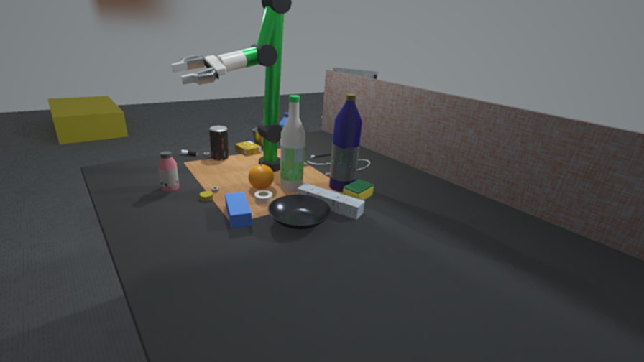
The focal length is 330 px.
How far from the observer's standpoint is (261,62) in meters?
1.043

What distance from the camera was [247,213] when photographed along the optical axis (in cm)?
85.6

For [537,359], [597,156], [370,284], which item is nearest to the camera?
[537,359]

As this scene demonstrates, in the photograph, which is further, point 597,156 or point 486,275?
point 597,156

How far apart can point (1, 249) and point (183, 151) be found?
1290 mm

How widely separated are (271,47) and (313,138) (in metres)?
0.631

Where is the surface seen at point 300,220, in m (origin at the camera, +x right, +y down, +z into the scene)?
(-0.060, 0.108, 0.910)

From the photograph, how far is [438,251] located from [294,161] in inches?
19.15

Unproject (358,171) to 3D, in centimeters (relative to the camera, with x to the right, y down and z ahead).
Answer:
(14.0, -3.7, 127.4)

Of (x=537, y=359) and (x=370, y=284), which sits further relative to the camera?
(x=370, y=284)

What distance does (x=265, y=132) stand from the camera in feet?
3.758

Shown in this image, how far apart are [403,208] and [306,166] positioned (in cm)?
43.2

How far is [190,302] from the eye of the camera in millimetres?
621

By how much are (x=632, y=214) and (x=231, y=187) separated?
111.6 cm

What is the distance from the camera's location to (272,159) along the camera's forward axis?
3.952 ft

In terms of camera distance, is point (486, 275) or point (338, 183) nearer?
point (486, 275)

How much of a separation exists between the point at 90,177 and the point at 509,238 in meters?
1.282

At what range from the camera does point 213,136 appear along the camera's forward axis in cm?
123.3

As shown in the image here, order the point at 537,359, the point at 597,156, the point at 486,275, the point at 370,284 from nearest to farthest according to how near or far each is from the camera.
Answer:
the point at 537,359
the point at 370,284
the point at 486,275
the point at 597,156

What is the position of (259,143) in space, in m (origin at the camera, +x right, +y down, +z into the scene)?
(-0.271, -0.162, 1.424)

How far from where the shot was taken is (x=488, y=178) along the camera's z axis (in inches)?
44.25

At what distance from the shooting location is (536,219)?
1.017m

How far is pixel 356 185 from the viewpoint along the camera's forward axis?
1.058 metres
